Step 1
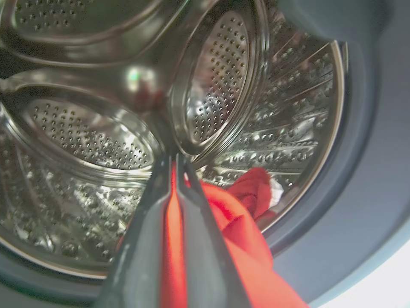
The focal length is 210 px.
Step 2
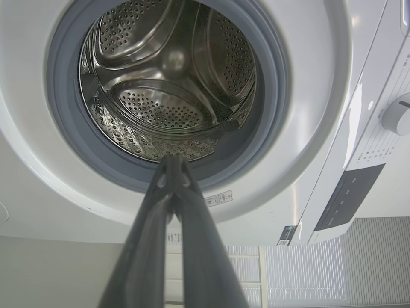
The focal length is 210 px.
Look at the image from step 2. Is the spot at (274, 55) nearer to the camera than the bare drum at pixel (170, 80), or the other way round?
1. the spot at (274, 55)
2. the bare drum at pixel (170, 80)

1

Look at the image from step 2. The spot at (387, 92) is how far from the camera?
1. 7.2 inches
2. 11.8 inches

2

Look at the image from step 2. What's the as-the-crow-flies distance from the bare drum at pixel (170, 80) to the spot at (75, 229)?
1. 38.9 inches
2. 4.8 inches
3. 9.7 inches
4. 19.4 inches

4

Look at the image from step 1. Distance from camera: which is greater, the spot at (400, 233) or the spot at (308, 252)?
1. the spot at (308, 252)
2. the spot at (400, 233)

1

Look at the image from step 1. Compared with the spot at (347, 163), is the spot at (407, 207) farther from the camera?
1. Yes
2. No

2

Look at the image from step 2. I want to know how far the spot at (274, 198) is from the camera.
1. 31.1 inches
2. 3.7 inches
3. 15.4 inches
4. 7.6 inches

3

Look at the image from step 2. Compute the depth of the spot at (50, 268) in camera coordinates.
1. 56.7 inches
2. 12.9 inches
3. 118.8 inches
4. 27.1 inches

4

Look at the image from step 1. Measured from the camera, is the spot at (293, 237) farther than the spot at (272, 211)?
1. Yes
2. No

2

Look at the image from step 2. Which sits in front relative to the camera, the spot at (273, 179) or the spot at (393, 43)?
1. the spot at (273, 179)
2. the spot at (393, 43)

2

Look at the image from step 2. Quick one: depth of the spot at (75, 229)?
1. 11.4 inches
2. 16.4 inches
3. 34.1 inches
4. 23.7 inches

2

